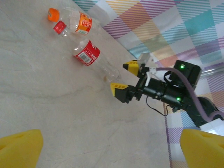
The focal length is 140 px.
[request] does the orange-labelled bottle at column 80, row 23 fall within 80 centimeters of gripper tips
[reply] yes
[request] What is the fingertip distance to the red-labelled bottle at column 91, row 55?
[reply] The red-labelled bottle at column 91, row 55 is 30.2 centimeters away.
